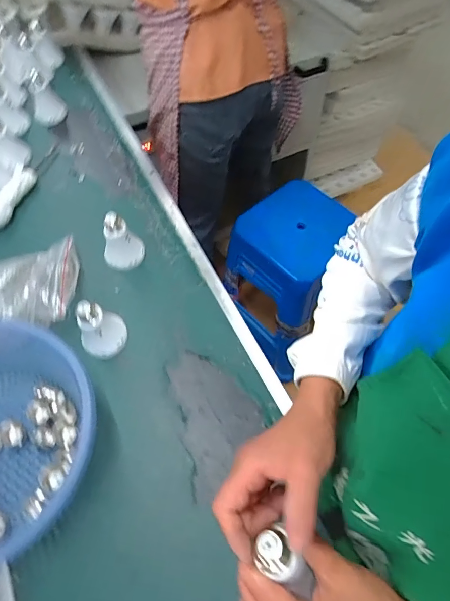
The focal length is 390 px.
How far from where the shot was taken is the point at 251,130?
1.085 metres

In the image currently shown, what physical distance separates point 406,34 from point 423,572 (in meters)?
1.546

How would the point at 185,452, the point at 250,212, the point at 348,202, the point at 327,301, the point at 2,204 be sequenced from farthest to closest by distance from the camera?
the point at 348,202 → the point at 250,212 → the point at 2,204 → the point at 185,452 → the point at 327,301

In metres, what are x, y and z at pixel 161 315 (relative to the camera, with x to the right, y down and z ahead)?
(-0.098, 0.023, 0.603)

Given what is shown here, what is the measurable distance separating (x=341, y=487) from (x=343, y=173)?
1.546 m

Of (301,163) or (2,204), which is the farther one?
(301,163)

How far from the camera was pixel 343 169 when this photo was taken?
5.337 ft

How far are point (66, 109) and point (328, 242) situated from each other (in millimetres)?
680

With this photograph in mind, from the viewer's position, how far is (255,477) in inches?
11.30

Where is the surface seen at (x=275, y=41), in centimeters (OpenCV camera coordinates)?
(10.9, -54.9, 83.2)

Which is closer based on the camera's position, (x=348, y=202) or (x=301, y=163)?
(x=301, y=163)

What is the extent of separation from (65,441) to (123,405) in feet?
0.266

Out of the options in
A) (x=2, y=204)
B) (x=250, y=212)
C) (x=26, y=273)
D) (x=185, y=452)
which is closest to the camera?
(x=185, y=452)

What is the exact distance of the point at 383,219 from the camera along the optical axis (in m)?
0.335

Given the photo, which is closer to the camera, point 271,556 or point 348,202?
point 271,556

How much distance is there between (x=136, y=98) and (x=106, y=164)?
0.338 meters

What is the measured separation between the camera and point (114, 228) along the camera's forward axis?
0.603m

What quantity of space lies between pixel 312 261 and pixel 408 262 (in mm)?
639

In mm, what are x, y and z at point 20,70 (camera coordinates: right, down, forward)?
(-470, -528, 917)

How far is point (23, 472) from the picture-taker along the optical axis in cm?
48.8

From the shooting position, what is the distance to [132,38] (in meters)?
1.058

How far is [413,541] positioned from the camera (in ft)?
0.825

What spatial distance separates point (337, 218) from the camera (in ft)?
3.363
